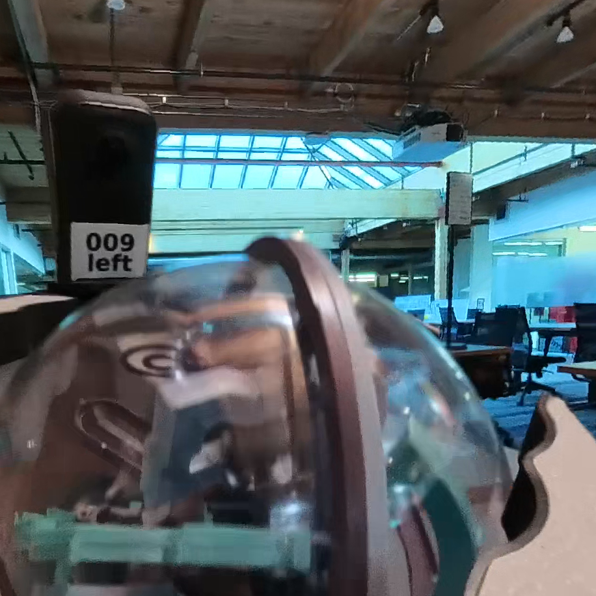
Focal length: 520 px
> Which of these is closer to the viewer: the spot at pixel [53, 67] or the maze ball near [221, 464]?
The maze ball near [221, 464].
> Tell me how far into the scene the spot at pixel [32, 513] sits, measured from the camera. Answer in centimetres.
11.0 centimetres.
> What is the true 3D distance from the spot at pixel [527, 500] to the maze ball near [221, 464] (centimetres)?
5.9 centimetres.
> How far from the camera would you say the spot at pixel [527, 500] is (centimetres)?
9.3 centimetres.
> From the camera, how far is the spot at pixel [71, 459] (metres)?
0.114 metres.
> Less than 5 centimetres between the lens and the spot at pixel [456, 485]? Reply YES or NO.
NO.
